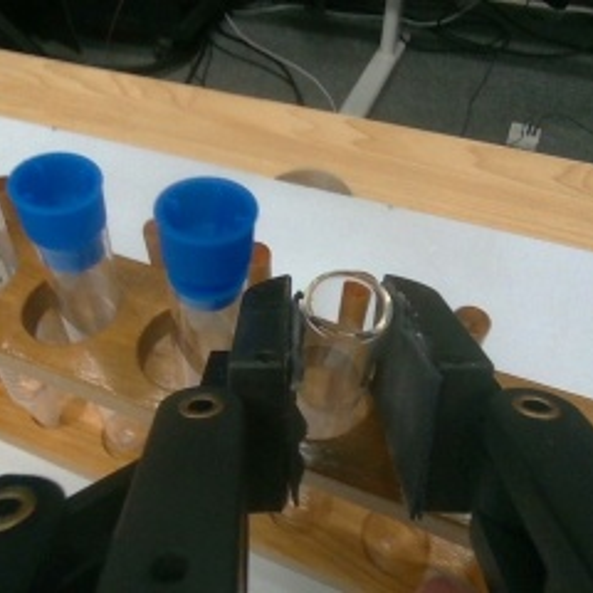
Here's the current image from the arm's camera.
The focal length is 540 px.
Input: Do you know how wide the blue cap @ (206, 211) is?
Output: 1.4cm.
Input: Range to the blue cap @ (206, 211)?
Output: 8.7cm.
